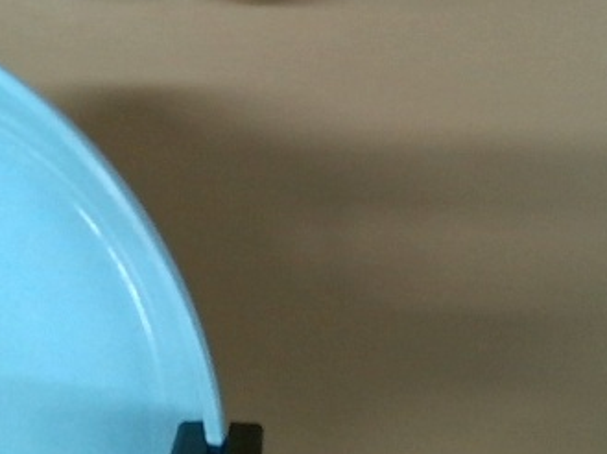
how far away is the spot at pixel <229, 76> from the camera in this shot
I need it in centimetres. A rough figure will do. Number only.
30

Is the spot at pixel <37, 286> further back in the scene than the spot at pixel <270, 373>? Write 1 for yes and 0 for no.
0

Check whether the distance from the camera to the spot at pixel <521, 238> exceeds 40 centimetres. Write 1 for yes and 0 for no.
0

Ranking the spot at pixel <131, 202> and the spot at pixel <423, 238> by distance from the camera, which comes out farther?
spot at pixel <423, 238>

